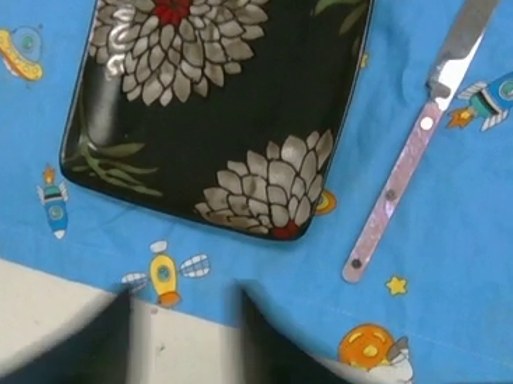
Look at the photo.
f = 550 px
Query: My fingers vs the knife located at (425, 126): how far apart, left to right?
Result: About 5.4 in right, I think.
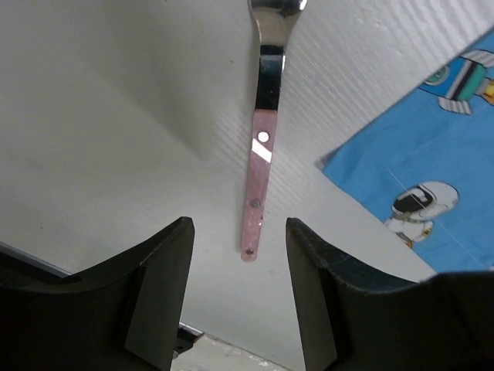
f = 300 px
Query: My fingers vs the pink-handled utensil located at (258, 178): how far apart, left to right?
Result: About 0.5 in right, I think.
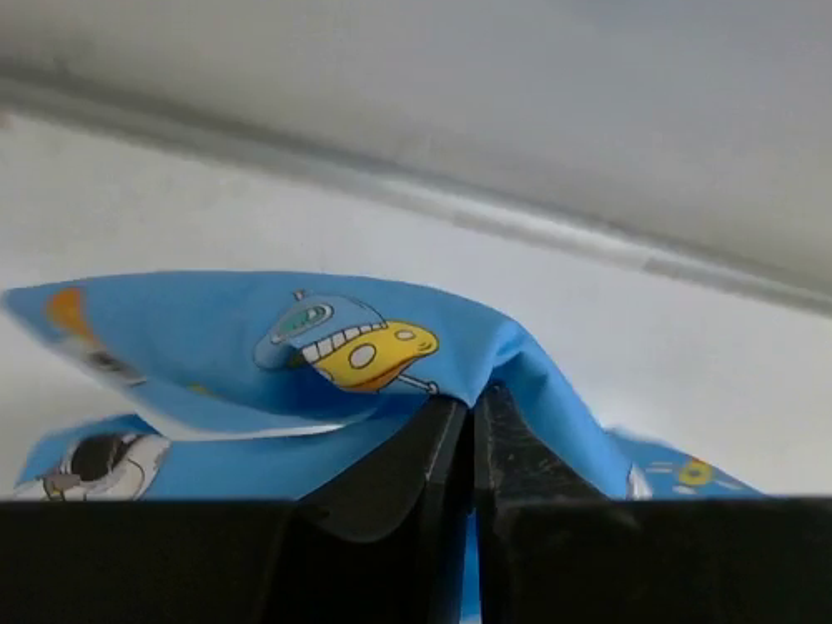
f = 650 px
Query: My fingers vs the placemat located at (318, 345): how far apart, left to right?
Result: About 1.4 in left, I think.
